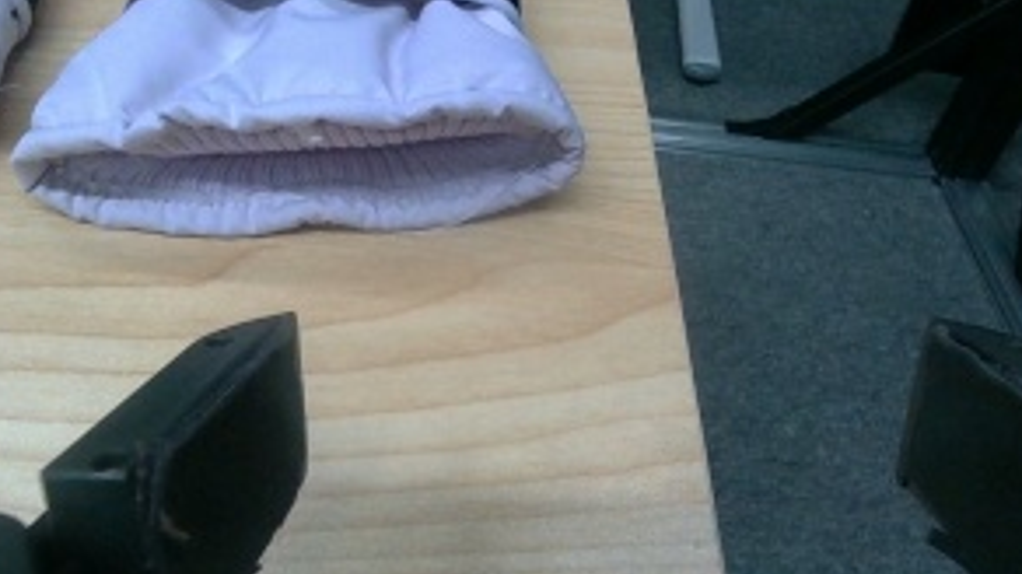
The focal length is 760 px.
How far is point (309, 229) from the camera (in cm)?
17.1
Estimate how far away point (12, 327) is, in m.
0.146
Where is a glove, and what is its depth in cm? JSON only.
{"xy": [313, 85], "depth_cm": 15.5}
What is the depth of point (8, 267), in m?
0.156
